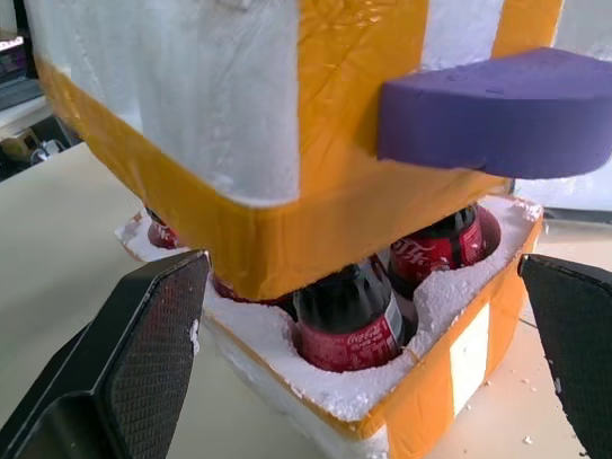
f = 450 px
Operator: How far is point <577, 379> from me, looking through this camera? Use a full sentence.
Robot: The estimated depth of point <577, 379> from the camera is 8.1 cm.
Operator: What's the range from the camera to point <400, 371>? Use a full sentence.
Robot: In this image, the depth of point <400, 371> is roughly 19.0 cm.
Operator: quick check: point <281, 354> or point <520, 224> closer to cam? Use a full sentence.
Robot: Of point <281, 354> and point <520, 224>, the camera is closer to point <281, 354>.
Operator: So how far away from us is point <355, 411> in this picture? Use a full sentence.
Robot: The distance between the lens and point <355, 411> is 18.0 cm.
